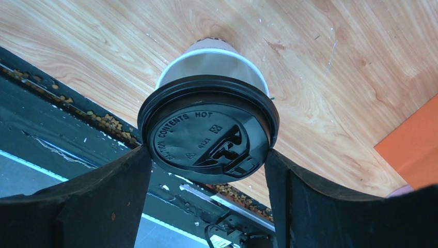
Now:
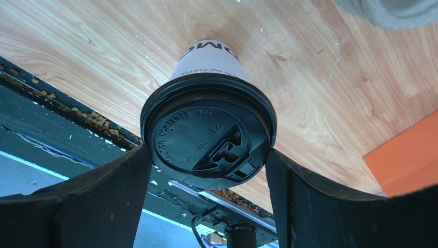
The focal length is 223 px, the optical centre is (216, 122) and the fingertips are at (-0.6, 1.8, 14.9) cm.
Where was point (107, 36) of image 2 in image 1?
[121, 36]
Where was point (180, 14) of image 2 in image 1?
[185, 11]
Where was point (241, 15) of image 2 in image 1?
[240, 8]
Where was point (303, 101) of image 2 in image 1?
[306, 88]
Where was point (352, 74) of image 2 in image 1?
[350, 58]
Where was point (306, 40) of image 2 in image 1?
[302, 27]
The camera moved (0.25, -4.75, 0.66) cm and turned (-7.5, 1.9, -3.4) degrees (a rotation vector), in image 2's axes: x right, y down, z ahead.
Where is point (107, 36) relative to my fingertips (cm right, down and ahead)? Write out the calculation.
Match in image 1: (121, 36)
Lens distortion: small
Corrected for the turn = (121, 36) rotated by (7.5, -1.9, 3.4) degrees = (112, -8)
Shift in y = -8 - 36 = -44 px
Pixels from centre = -8 - 122 = -130 px
Depth = (focal length * move down - pixels from centre * move ahead) / shift = (223 * (-4.75) - (-130) * 0.66) / (-44) = (-1059.25 - (-85.8)) / (-44) = -973.45 / (-44) = 22.1 cm
Right of the camera ~ -11.0 cm
Down from the camera ~ -8.6 cm
From the fingertips = (right, down, depth) - fingertips = (-11.0, -8.6, 22.1) - (-0.6, 1.8, 14.9) = (-10.4, -10.4, 7.2) cm
Would closing now pinch that exact spot? no
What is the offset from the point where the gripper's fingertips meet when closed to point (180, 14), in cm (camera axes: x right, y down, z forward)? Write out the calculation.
Match in image 1: (185, 11)
Lens distortion: small
Corrected for the turn = (185, 11) rotated by (7.5, -1.9, 3.4) degrees = (183, -31)
Shift in y = -31 - 14 = -45 px
Pixels from centre = -31 - 122 = -153 px
Depth = (focal length * move down - pixels from centre * move ahead) / shift = (223 * (-4.75) - (-153) * 0.66) / (-45) = (-1059.25 - (-100.98)) / (-45) = -958.27 / (-45) = 21.3 cm
Right of the camera ~ -3.6 cm
Down from the camera ~ -10.4 cm
From the fingertips = (right, down, depth) - fingertips = (-3.6, -10.4, 21.3) - (-0.6, 1.8, 14.9) = (-3.0, -12.2, 6.4) cm
Would closing now pinch that exact spot? no
